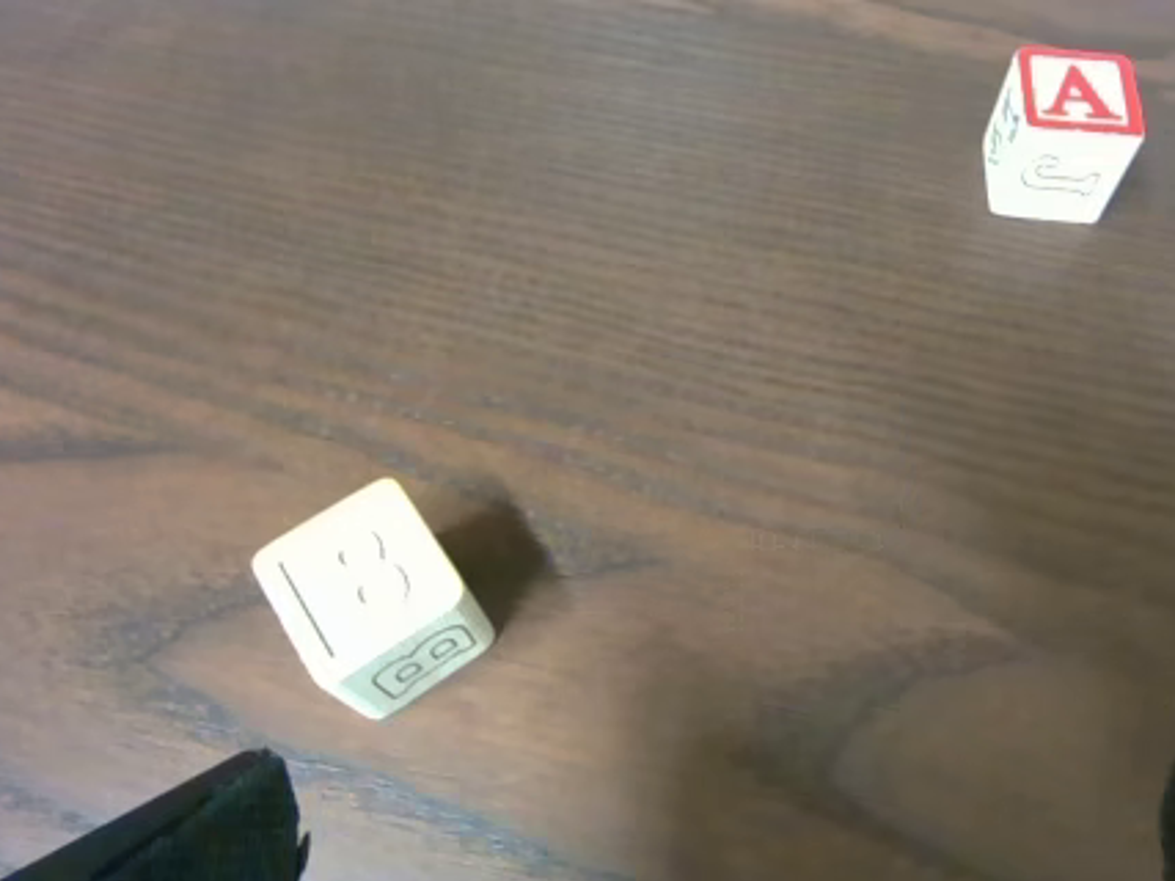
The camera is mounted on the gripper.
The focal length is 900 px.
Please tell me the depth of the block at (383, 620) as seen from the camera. About 16 cm
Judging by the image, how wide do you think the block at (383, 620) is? About 3 cm
